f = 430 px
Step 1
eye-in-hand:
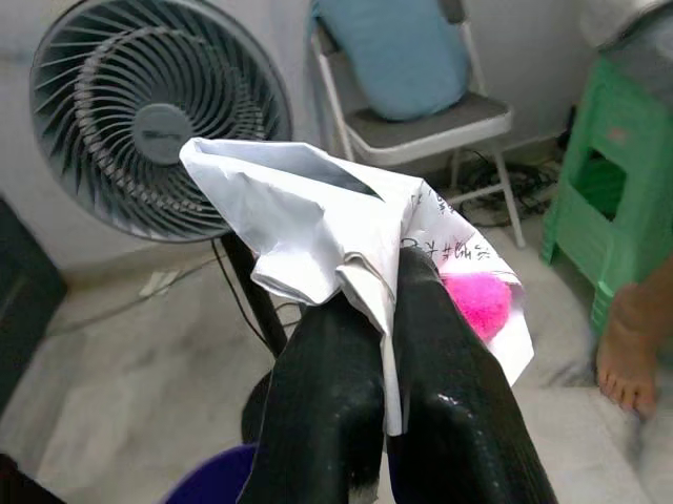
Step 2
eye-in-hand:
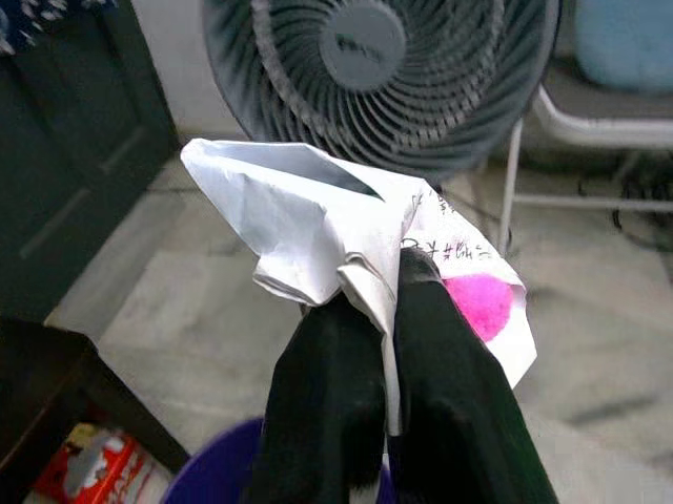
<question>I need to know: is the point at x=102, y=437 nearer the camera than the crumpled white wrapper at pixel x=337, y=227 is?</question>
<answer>No</answer>
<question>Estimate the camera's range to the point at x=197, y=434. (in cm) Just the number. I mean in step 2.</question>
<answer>79.7</answer>
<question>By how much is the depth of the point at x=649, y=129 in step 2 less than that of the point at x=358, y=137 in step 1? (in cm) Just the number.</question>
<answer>32.3</answer>
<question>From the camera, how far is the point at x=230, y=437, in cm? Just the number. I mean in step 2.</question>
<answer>50.2</answer>
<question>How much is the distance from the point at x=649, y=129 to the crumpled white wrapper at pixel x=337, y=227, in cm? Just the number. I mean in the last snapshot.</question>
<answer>87.5</answer>
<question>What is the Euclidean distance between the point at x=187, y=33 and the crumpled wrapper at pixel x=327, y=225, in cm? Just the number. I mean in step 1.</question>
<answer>41.5</answer>
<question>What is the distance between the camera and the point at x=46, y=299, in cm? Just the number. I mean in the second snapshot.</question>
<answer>96.8</answer>
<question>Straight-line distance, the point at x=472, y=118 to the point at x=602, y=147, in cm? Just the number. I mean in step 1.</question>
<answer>27.3</answer>
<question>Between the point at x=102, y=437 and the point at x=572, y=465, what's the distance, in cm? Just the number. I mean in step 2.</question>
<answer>77.3</answer>
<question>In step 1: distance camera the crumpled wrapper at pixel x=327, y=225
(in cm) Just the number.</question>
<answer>7.2</answer>
